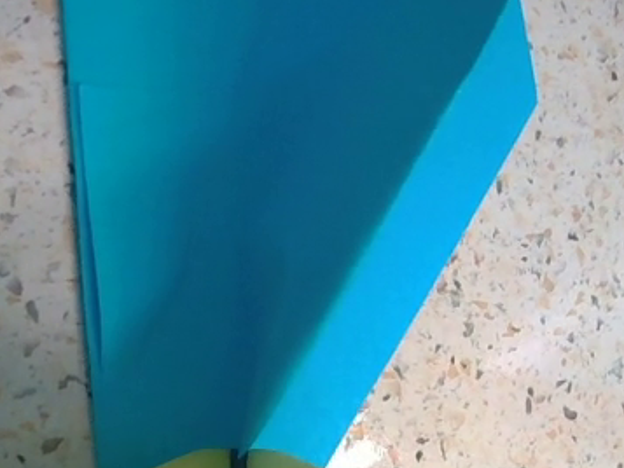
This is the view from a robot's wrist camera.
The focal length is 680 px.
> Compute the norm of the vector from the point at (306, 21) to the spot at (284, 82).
Approx. 1.3 centimetres.
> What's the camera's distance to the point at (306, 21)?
Approx. 11.9 centimetres.
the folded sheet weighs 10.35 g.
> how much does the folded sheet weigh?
10.35 g
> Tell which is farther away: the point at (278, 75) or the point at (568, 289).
The point at (568, 289).
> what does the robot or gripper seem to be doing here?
it seems to be handling or folding a flat sheet-like item on a speckled surface.
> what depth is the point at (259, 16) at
Approx. 11.5 centimetres.
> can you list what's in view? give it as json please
["blue folded sheet", "speckled pale surface", "yellow-green gripper tips"]
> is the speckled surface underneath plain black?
no, it's pale with darker specks
